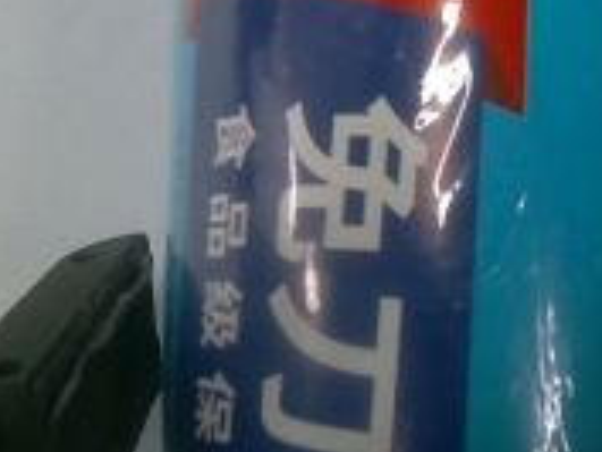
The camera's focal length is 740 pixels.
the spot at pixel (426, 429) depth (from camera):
0.061 meters.
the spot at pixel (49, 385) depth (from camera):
0.068 meters.
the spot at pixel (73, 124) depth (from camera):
0.119 meters.
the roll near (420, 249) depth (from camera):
0.062 meters.
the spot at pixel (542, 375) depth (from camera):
0.061 meters.
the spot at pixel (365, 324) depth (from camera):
0.062 meters.
